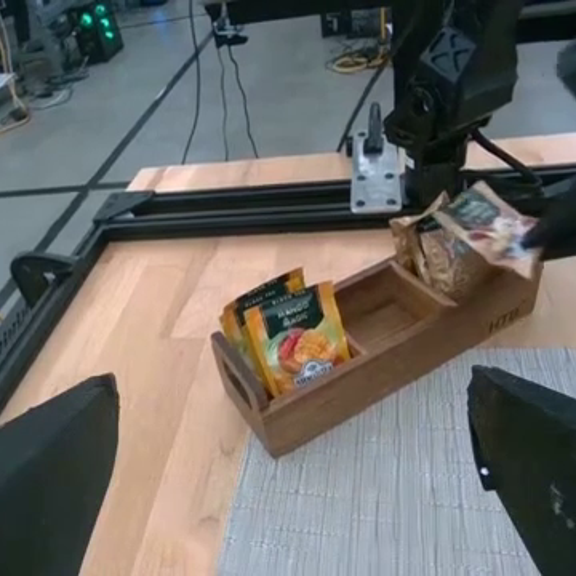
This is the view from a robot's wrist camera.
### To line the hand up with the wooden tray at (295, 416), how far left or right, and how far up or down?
2.4 cm right, then 13.1 cm down

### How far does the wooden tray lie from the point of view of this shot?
33.1 cm

